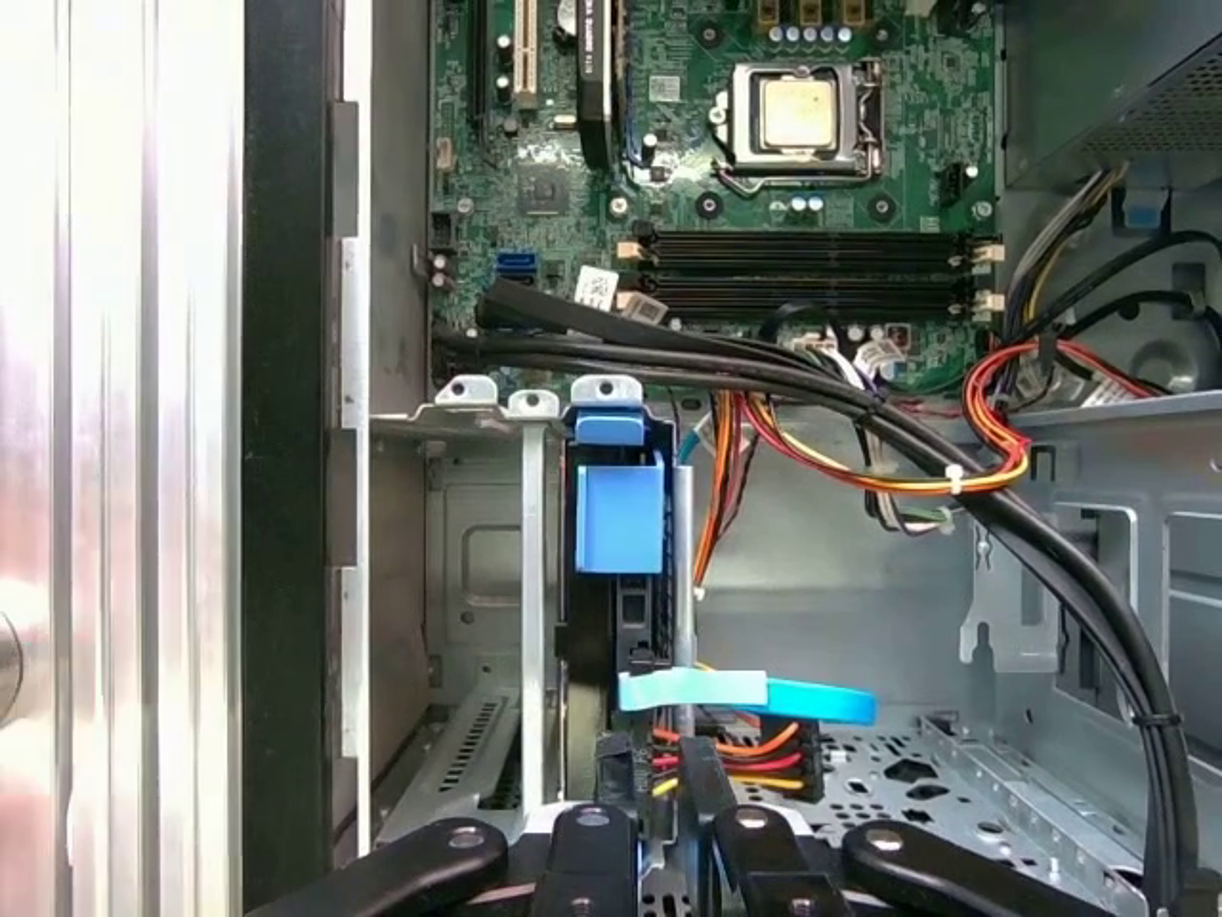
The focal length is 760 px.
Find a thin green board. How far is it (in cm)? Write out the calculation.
Location: (940, 77)
Endpoints: (453, 164), (993, 164)
Apparent size = 993 - 453 = 540 px
Physical size ≈ 23.6 cm
Depth = focal length · physical size / apparent size = 760 · 23.6 / 540 = 33.2 cm
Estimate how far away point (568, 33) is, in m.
0.320
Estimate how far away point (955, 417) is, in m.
0.322
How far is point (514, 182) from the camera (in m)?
0.326
